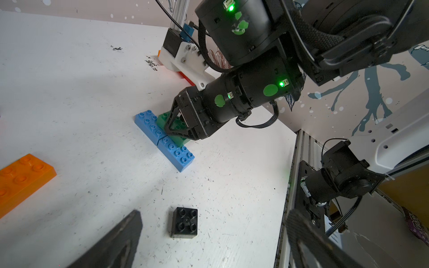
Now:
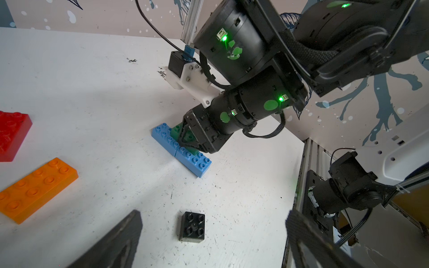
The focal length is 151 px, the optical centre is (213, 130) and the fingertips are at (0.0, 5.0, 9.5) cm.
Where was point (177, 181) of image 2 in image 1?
[168, 175]
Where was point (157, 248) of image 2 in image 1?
[147, 246]
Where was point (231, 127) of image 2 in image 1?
[225, 113]
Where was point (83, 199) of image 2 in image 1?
[63, 198]
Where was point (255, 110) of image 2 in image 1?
[253, 95]
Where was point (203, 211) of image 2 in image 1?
[195, 205]
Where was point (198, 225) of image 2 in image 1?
[191, 220]
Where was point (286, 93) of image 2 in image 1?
[287, 78]
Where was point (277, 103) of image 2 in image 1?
[277, 89]
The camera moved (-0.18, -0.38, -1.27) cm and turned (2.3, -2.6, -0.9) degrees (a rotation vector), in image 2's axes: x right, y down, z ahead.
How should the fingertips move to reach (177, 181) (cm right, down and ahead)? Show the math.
In image 1: (168, 175)
Lens distortion: small
Corrected for the turn = (168, 175) rotated by (-2.3, 2.6, 0.9) degrees = (174, 180)
Parallax in x = 174 - 177 = -3 px, too small to triangulate
Estimated depth ≈ 26.9 cm
Right of the camera ≈ -6.4 cm
Down from the camera ≈ 8.4 cm
Offset = (right, down, depth) - fingertips = (-6.4, 8.4, 26.9) - (0.0, 5.0, 9.5) = (-6.4, 3.4, 17.4) cm
Would closing now pinch that exact spot? no
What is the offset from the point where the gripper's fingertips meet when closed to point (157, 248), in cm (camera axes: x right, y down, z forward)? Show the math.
In image 1: (147, 246)
Lens distortion: small
Corrected for the turn = (147, 246) rotated by (-2.3, 2.6, 0.9) degrees = (151, 253)
Parallax in x = 151 - 157 = -6 px, too small to triangulate
Estimated depth ≈ 19.8 cm
Right of the camera ≈ -7.3 cm
Down from the camera ≈ 14.5 cm
Offset = (right, down, depth) - fingertips = (-7.3, 14.5, 19.8) - (0.0, 5.0, 9.5) = (-7.3, 9.5, 10.3) cm
Would closing now pinch that exact spot? no
